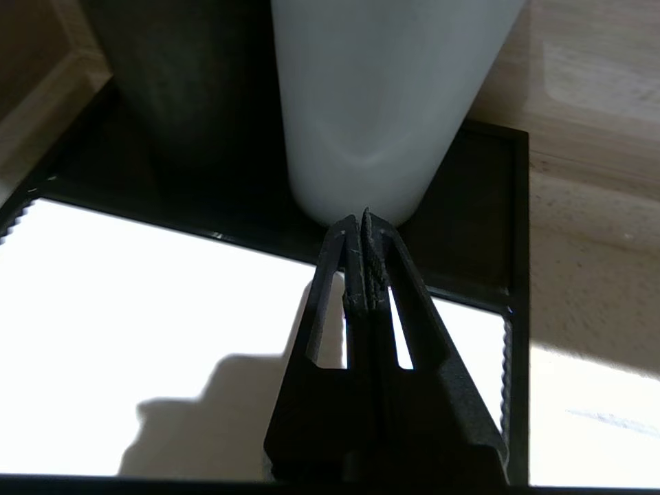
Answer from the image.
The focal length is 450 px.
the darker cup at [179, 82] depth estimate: 15.1 centimetres
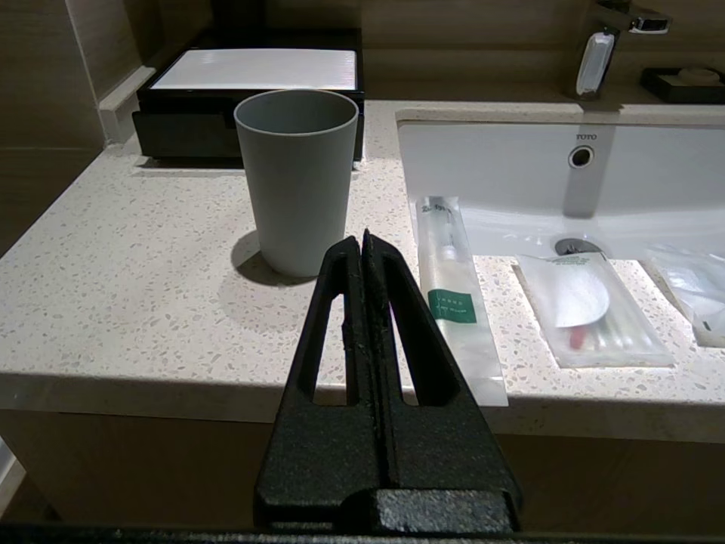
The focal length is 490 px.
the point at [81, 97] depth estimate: 47.6 centimetres
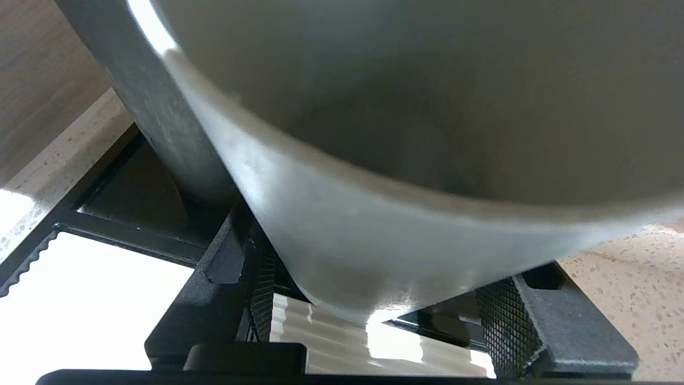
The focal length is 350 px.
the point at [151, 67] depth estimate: 9.3 centimetres
